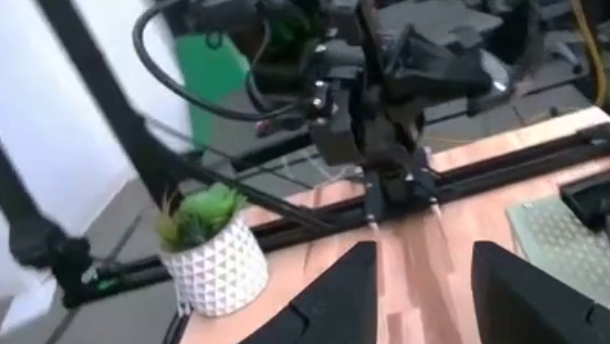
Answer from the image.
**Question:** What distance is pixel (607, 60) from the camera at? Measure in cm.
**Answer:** 232.4cm

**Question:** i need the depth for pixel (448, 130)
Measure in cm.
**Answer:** 297.5cm

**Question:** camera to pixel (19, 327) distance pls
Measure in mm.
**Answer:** 2813mm

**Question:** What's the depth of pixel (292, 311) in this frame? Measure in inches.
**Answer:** 2.9in

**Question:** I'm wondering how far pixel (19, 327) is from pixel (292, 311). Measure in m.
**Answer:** 3.200m

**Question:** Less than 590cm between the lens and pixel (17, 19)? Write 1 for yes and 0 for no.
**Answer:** 1

